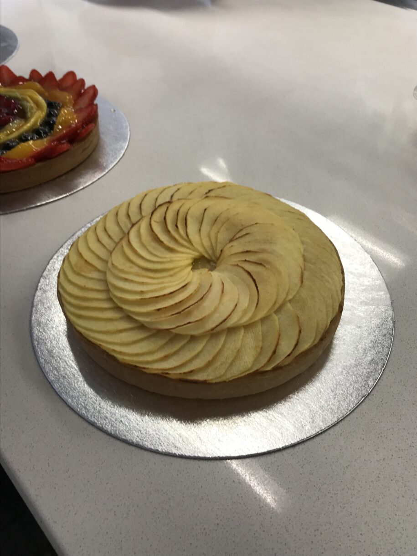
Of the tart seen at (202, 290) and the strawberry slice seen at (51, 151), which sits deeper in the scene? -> The strawberry slice, I'd say.
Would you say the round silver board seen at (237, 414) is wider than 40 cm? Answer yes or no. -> No
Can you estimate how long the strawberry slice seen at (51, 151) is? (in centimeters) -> 4.0 cm.
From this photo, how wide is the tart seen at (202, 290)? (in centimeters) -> 22.0 cm, roughly.
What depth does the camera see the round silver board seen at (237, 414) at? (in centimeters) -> Close to 56.5 cm.
